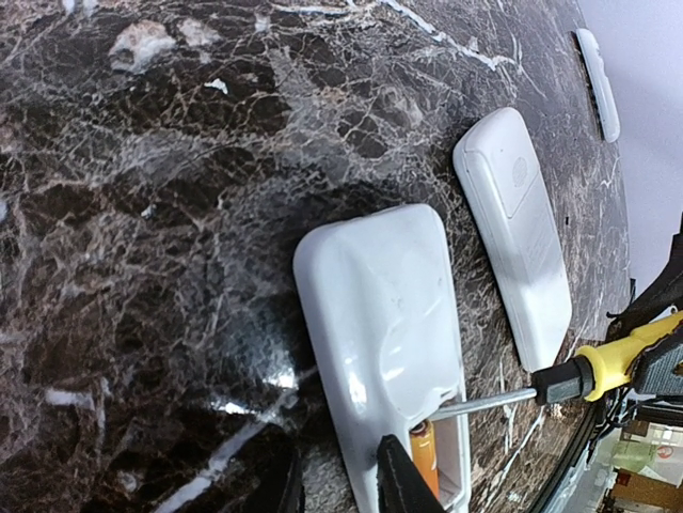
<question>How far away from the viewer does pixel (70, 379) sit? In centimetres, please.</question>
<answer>6.2</answer>
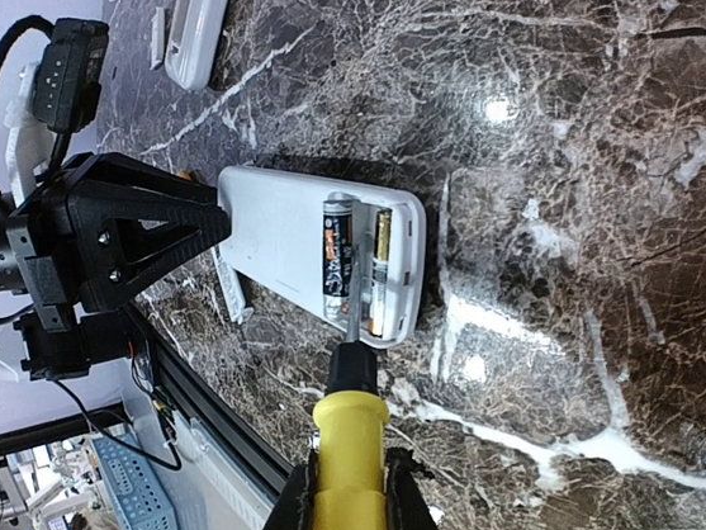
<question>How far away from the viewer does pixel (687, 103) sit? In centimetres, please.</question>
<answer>7.8</answer>
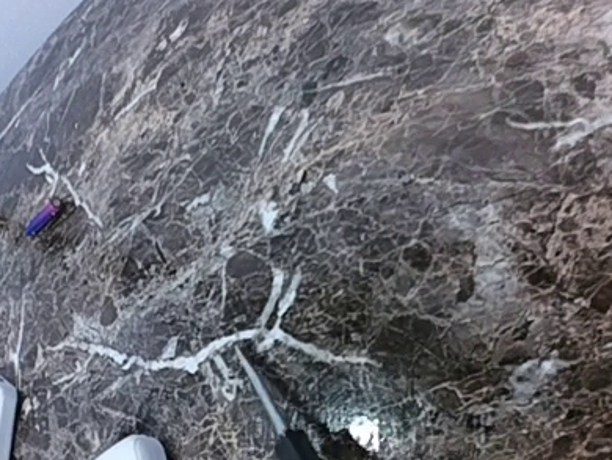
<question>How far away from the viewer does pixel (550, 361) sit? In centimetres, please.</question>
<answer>13.4</answer>
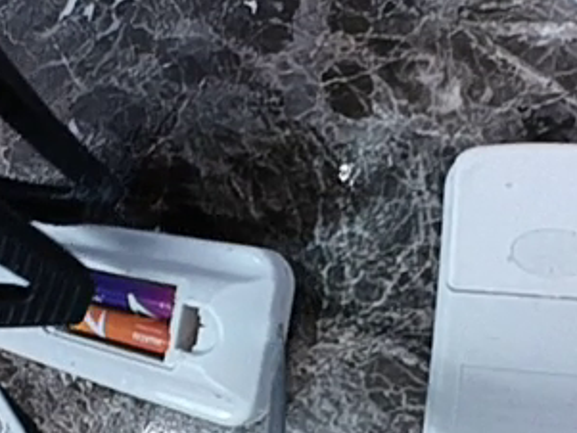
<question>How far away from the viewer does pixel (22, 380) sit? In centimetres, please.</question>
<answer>22.8</answer>
